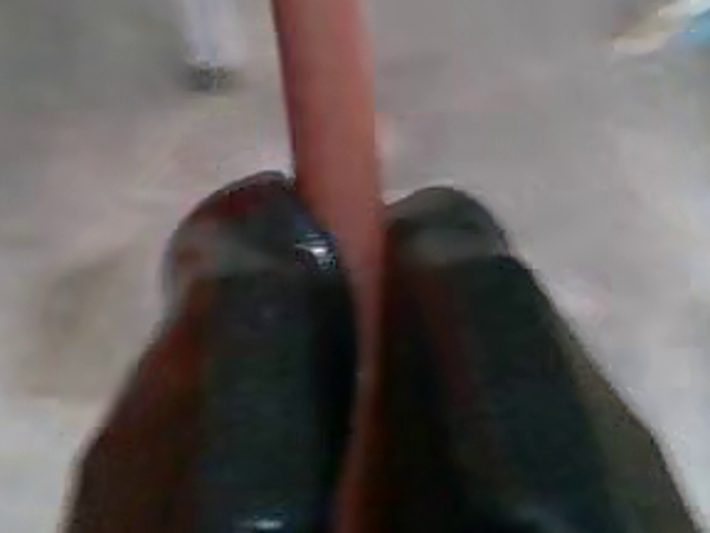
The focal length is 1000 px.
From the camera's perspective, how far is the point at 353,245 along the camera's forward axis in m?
0.085

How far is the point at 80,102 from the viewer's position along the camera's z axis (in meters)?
0.902

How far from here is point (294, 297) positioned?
7.6cm

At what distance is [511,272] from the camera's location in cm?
8.3

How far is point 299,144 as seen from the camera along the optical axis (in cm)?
8.9

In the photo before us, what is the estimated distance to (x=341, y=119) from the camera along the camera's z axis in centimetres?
8.7

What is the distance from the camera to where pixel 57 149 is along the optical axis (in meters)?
0.878

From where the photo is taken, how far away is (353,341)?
0.265 ft

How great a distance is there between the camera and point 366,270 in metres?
0.086

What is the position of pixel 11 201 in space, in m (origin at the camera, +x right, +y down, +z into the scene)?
(-0.295, -0.056, 0.842)
